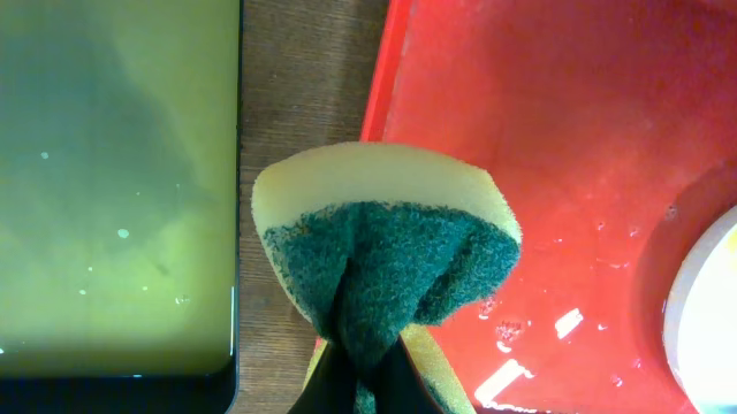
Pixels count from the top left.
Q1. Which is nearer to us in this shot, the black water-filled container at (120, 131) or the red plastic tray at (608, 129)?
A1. black water-filled container

